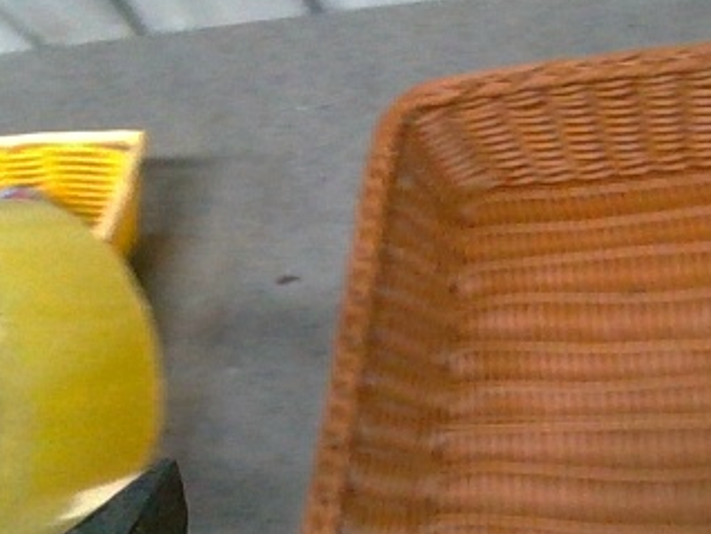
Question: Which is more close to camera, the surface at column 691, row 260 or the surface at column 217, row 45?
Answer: The surface at column 691, row 260

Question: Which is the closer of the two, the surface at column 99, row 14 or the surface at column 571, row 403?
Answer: The surface at column 571, row 403

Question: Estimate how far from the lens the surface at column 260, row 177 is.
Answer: 56.8 cm

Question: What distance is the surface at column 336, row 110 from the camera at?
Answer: 57.4 cm

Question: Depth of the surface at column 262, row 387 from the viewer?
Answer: 48.5 cm

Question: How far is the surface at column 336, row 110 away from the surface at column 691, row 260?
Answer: 25.5 cm

